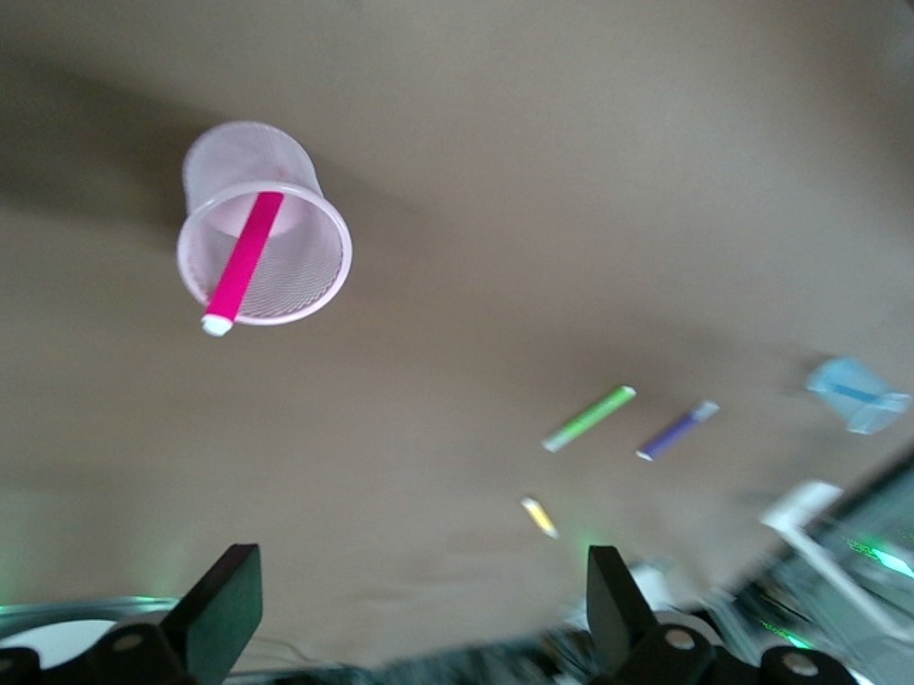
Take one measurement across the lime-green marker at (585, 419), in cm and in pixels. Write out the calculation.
Real size ≈ 13.2 cm
Edges: (546, 447), (632, 388)
Size in pixels = √((632 - 546)² + (447 - 388)²) = 104 px
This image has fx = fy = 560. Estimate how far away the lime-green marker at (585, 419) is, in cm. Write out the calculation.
Depth = focal length · real size / size in pixels = 560 · 13.2 / 104 = 71.1 cm
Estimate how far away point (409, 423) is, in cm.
59.2
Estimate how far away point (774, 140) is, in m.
0.521
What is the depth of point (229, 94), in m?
0.327
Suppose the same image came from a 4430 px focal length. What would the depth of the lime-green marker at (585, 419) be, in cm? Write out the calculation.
Depth = focal length · real size / size in pixels = 4430 · 13.2 / 104 = 562.3 cm
